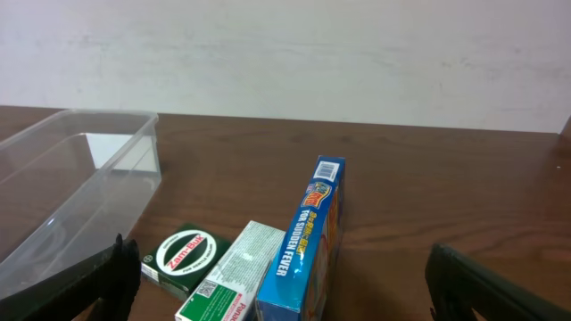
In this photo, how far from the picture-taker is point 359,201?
0.39 metres

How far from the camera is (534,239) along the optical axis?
0.34 metres

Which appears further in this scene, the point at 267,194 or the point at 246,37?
the point at 246,37

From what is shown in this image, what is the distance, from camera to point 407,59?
533mm

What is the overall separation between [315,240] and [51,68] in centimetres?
68.1

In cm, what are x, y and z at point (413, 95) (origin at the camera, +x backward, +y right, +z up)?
(-56.9, 25.8, 12.5)

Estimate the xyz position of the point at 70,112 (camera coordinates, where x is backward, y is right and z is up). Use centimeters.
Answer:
(-37.2, -27.5, 6.0)

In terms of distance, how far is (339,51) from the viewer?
535 mm

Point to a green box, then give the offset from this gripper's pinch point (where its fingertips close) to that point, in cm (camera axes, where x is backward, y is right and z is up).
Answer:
[186,257], offset (-17.7, -9.1, -5.7)

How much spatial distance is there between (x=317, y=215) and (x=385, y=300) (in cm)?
12.7

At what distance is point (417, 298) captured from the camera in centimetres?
26.9

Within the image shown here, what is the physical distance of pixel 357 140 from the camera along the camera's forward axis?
54.5cm

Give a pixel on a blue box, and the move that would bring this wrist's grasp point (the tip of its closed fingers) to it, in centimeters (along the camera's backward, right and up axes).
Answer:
(303,242), offset (-9.6, 1.4, -2.0)

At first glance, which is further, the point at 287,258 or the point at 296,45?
the point at 296,45

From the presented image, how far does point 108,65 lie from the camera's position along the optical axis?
22.74 inches

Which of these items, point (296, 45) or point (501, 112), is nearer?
point (296, 45)

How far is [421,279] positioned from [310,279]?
6.78 inches

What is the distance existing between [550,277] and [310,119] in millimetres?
436

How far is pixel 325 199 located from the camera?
22.9cm
